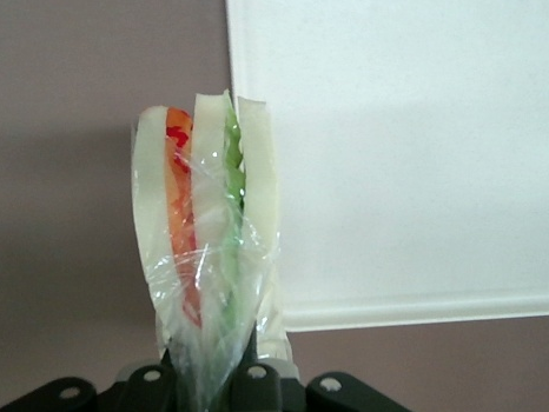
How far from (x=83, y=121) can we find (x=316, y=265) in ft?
0.623

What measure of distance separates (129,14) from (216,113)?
6.67 inches

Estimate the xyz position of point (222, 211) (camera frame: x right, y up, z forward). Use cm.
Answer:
(-1.6, -0.1, 14.1)

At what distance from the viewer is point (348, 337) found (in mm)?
357

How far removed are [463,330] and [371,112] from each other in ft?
0.615

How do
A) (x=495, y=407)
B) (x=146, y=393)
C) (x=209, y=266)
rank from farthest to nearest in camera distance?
(x=495, y=407), (x=209, y=266), (x=146, y=393)

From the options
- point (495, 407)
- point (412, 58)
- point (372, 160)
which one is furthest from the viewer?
point (495, 407)

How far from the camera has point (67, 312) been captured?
34.5 centimetres

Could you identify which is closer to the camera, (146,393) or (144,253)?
(146,393)

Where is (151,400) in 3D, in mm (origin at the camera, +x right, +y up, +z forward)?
(-28, -45, 107)

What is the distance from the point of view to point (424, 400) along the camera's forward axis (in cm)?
37.7

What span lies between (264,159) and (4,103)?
235 millimetres

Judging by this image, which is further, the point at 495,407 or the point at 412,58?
the point at 495,407

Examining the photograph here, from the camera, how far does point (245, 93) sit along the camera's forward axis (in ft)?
0.977

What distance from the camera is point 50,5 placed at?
0.921ft

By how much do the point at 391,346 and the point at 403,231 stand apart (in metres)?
0.096

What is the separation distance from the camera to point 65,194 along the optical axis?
0.318 meters

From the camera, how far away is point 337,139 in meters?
0.310

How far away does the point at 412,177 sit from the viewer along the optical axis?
32.0cm

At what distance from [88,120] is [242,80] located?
0.347 feet

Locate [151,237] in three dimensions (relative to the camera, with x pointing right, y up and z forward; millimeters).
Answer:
(-37, -9, 139)

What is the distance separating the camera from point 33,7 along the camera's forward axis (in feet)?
0.921

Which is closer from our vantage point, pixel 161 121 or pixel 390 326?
pixel 161 121
